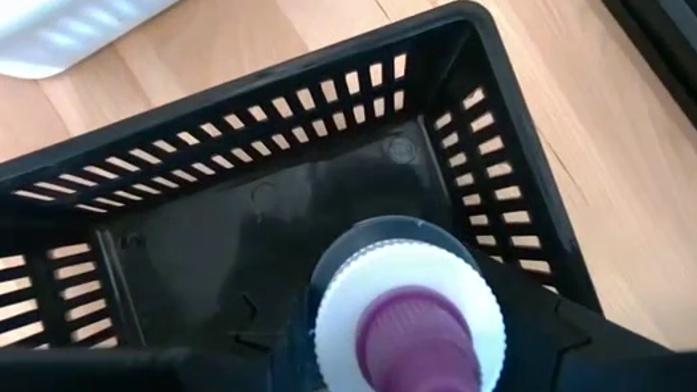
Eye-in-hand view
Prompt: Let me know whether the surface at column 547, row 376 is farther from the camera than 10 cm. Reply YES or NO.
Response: NO

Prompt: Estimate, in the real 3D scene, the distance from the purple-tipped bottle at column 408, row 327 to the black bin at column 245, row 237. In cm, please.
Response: approx. 11.0 cm

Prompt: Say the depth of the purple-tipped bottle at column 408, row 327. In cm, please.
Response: approx. 5.7 cm

